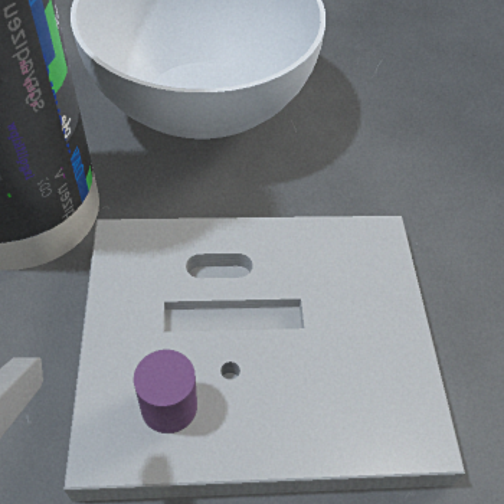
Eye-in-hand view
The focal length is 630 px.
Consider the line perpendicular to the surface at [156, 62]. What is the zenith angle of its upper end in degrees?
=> 39
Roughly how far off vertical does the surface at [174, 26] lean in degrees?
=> 41
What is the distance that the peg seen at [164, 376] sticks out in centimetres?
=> 2
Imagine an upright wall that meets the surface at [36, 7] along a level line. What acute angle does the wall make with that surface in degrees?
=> 0
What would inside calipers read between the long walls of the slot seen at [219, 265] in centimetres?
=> 1
